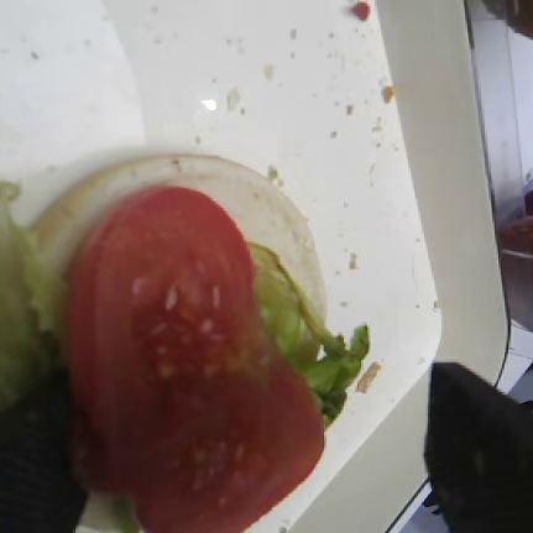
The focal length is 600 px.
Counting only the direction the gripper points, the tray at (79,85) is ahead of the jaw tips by 3 centimeters.
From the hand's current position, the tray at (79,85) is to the left.
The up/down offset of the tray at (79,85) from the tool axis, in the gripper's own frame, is 6 centimeters up.
